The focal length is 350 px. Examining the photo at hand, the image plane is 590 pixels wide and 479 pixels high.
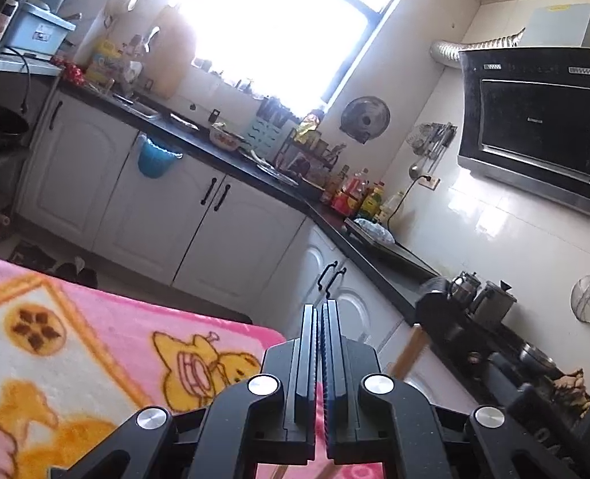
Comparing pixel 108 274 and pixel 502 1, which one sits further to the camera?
pixel 502 1

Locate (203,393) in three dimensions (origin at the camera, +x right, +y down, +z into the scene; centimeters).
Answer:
(-12.8, 21.3, 44.6)

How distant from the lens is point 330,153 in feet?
6.550

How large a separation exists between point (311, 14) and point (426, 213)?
4.544 feet

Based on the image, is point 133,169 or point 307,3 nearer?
point 133,169

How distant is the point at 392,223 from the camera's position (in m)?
1.933

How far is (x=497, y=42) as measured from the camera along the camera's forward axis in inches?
58.14

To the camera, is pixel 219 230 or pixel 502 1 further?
pixel 502 1

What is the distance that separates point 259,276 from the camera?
163.3 centimetres

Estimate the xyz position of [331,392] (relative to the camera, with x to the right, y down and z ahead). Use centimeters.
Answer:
(0.8, 3.6, 7.7)

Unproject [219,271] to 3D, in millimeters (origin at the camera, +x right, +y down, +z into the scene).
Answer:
(-342, 145, 1579)

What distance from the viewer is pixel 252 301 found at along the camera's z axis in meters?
1.676

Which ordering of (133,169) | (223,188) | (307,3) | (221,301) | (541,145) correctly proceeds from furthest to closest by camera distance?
1. (307,3)
2. (221,301)
3. (223,188)
4. (133,169)
5. (541,145)

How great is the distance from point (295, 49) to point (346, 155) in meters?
0.724

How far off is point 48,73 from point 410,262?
5.026ft

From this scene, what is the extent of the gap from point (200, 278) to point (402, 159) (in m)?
1.382

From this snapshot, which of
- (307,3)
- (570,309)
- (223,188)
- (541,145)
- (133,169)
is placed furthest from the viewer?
(307,3)

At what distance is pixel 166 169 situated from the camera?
51.77 inches

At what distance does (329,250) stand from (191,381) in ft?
3.026

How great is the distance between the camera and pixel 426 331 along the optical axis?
6.00 inches

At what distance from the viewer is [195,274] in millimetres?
1560

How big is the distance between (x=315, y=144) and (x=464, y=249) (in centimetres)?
100.6

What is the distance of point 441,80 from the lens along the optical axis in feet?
6.721
